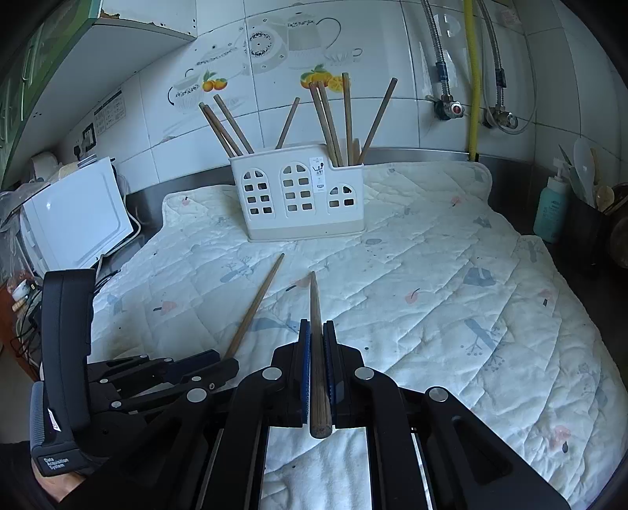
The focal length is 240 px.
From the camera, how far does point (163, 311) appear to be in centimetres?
26.3

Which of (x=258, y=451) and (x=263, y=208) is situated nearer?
(x=258, y=451)

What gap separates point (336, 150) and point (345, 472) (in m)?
0.338

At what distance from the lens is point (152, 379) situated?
0.444ft

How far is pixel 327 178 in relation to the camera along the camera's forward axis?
0.324 meters

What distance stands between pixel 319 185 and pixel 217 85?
0.372 meters

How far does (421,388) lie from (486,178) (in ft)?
1.539

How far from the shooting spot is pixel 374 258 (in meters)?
0.307

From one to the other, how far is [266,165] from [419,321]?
0.909 ft

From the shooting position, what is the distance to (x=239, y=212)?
1.698ft

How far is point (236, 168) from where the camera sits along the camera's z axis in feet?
1.060

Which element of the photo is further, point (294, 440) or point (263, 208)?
point (263, 208)

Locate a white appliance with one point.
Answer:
(75, 220)

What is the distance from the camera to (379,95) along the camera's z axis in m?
0.380

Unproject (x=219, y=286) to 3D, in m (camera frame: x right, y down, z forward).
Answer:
(-0.120, 0.026, 0.294)

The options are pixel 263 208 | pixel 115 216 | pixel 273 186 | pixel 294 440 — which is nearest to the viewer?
pixel 294 440

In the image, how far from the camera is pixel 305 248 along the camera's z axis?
34.8cm

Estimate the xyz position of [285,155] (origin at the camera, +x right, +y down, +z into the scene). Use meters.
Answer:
(-0.038, -0.152, 0.305)
